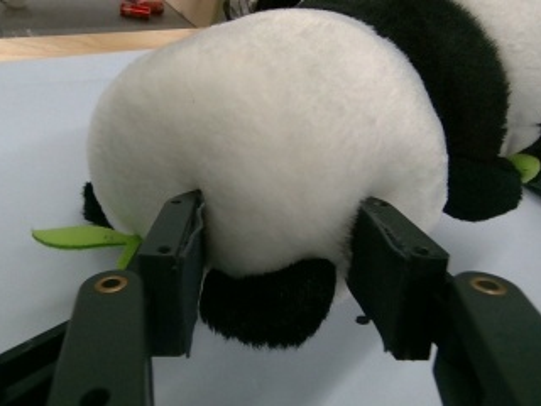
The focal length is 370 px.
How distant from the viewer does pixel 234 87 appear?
104 mm

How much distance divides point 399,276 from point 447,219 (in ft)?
0.756

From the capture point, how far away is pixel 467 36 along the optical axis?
0.450ft

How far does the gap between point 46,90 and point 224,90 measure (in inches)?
7.19

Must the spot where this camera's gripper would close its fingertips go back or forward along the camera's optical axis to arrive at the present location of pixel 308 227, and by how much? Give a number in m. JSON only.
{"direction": "back", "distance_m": 0.022}

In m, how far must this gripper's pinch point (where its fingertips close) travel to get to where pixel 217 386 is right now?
0.078

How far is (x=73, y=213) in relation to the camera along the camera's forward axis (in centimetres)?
17.4

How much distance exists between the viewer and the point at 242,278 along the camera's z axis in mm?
96

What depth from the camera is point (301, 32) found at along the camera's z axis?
0.092 metres

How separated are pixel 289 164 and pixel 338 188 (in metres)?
0.014

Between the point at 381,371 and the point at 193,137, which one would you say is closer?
the point at 193,137

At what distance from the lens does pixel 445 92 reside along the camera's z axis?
0.469 feet

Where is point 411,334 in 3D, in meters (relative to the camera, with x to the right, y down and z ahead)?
(0.029, 0.027, 0.077)

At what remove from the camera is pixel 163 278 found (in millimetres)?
71

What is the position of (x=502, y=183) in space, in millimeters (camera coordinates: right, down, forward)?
(97, -8, 161)

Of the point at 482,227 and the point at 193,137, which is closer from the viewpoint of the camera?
the point at 193,137

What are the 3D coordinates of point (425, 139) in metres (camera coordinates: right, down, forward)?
(0.043, -0.018, 0.107)

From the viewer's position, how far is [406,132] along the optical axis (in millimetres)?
108

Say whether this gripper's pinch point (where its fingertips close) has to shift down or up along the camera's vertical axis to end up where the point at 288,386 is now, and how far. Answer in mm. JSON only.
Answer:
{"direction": "down", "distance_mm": 71}

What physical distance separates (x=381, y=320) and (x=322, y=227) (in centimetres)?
2.5

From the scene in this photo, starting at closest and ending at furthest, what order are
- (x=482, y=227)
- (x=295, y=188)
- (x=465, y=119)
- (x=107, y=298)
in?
(x=107, y=298) < (x=295, y=188) < (x=465, y=119) < (x=482, y=227)

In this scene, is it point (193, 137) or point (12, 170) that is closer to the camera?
point (193, 137)

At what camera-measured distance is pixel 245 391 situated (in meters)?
0.149

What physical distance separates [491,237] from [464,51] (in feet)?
0.631

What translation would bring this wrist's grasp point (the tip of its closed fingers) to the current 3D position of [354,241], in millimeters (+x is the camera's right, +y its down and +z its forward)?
(20, 2, -18)

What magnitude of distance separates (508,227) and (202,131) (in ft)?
0.953

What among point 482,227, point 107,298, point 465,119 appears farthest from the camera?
point 482,227
